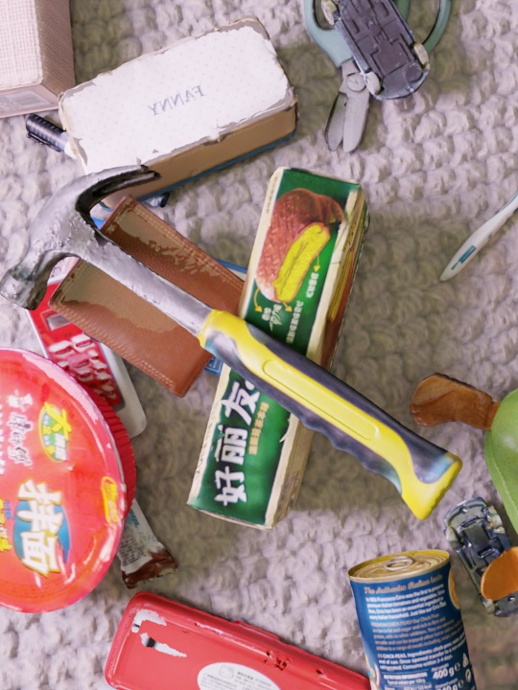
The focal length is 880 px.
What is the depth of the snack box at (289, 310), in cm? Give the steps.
Edges: (325, 175), (236, 522)
Physical span ≈ 25.7 cm
Span in the image = sqrt((325 - 236)^2 + (522 - 175)^2) = 358 px
Distance from the camera = focal length * physical span / span in the image = 880 * 25.7 / 358 = 63.2 cm
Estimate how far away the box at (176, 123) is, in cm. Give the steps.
Edges: (76, 160), (285, 71)
Physical span ≈ 17.1 cm
Span in the image = sqrt((285 - 76)^2 + (160 - 71)^2) = 227 px
Distance from the camera = focal length * physical span / span in the image = 880 * 17.1 / 227 = 66.3 cm
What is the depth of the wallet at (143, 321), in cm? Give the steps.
Edges: (76, 261), (209, 359)
Physical span ≈ 12.1 cm
Span in the image = sqrt((209 - 76)^2 + (359 - 261)^2) = 165 px
Distance from the camera = focal length * physical span / span in the image = 880 * 12.1 / 165 = 64.5 cm
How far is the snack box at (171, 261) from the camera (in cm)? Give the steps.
Edges: (78, 261), (208, 356)
Physical span ≈ 12.6 cm
Span in the image = sqrt((208 - 78)^2 + (356 - 261)^2) = 161 px
Distance from the camera = focal length * physical span / span in the image = 880 * 12.6 / 161 = 68.9 cm
